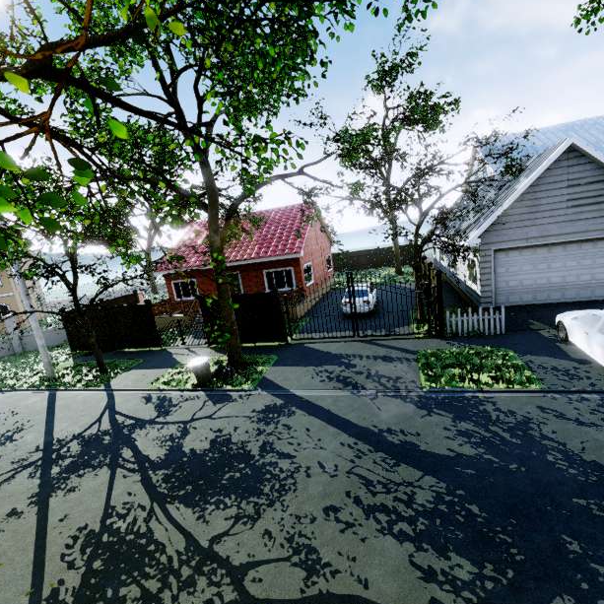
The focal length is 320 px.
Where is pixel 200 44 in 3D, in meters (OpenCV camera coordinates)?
(-1.42, -3.61, 4.46)

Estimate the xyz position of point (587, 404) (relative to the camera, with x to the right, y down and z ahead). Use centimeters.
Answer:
(669, 240, 732)

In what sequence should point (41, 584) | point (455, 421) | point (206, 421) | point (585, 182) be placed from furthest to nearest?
point (585, 182) > point (206, 421) > point (455, 421) > point (41, 584)

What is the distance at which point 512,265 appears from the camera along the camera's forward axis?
13.0m

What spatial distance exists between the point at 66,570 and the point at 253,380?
667 centimetres

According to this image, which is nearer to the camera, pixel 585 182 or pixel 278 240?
pixel 585 182

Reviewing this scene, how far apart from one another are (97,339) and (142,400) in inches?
353

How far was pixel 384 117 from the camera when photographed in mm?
21928

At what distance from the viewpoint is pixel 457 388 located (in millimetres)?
8733

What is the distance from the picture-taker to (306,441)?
24.4 feet

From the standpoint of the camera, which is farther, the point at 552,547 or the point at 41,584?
the point at 41,584

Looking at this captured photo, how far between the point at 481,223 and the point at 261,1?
12193 millimetres

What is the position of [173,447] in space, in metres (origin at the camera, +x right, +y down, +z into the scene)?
(-3.23, 3.69, 7.97)

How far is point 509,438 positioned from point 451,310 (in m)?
9.39

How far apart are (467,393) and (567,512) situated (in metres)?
3.81

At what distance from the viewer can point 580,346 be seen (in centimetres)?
938

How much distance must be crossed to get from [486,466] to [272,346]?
9.80m

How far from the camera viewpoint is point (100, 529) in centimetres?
581

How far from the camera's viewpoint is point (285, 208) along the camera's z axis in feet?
77.1

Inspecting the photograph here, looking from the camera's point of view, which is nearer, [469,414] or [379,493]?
[379,493]

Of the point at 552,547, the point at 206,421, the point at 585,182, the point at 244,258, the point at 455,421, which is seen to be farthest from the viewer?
the point at 244,258

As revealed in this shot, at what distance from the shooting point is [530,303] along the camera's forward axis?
13125 mm

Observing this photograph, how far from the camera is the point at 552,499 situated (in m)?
5.07
